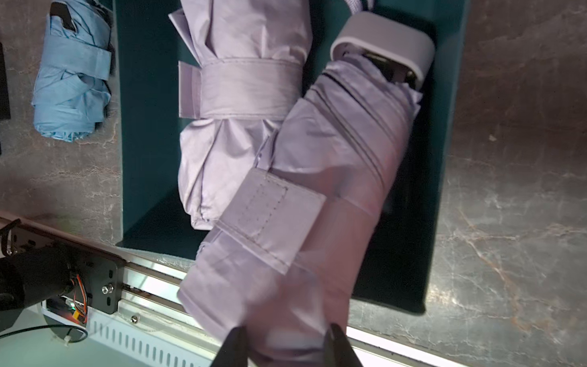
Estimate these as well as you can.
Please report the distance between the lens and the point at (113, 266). 33.1 centimetres
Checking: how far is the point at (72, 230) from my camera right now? 35.9 centimetres
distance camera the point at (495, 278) 23.9 centimetres
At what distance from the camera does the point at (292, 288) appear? 9.4 centimetres
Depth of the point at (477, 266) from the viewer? 24.2 centimetres
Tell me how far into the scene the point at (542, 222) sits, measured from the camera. 22.9 centimetres
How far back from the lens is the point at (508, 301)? 23.8 centimetres
